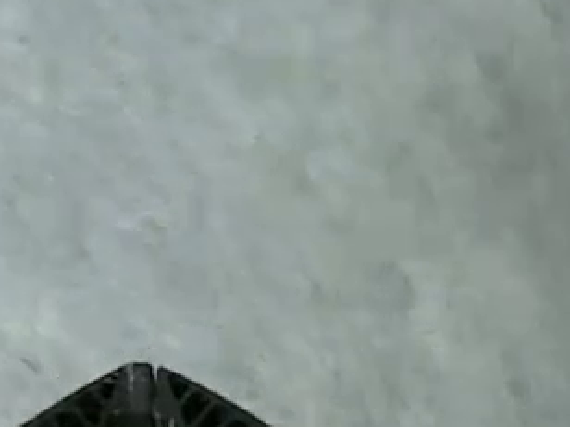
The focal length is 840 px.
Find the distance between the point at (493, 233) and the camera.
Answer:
277 millimetres or so.
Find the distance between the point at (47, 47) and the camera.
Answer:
276 millimetres or so.
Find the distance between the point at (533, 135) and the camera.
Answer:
278 millimetres or so.
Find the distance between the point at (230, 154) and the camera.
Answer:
275 millimetres or so.
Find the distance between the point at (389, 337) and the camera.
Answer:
275 millimetres or so.
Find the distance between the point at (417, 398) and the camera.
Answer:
274 millimetres or so.
